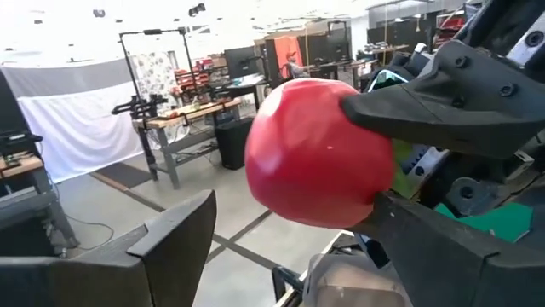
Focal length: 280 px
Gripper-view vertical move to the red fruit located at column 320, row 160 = up
